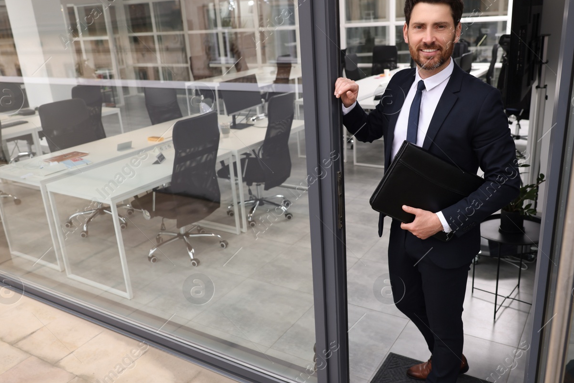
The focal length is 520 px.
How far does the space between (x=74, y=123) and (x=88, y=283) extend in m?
0.98

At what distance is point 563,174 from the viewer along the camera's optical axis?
1444mm

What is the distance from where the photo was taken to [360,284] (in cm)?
326

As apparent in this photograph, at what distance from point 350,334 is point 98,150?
165 cm

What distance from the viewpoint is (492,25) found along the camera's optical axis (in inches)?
297

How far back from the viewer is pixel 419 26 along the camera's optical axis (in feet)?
5.48

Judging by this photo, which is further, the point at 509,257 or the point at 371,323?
the point at 509,257

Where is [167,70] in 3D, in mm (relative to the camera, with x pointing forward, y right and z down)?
(2289, -525, -531)

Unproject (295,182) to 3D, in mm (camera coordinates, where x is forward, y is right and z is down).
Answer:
(2080, 35, -35)

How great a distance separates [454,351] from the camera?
2.05 m

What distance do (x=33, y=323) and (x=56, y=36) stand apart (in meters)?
1.67

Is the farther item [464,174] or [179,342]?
[179,342]

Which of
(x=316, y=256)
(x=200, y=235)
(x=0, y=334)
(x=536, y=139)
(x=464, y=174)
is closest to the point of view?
(x=464, y=174)

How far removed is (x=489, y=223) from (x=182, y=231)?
5.63 feet

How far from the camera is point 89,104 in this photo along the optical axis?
2.66 m

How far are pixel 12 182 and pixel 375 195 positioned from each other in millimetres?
2503

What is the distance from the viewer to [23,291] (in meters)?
3.44

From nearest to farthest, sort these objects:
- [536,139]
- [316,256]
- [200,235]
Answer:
[316,256] < [200,235] < [536,139]

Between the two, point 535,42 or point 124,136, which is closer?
point 124,136

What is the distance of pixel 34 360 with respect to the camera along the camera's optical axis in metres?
2.76

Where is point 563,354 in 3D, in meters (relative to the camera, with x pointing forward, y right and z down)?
(0.94, 0.51, 0.30)

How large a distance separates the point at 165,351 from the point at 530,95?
2.89m

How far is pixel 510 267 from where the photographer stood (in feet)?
11.0
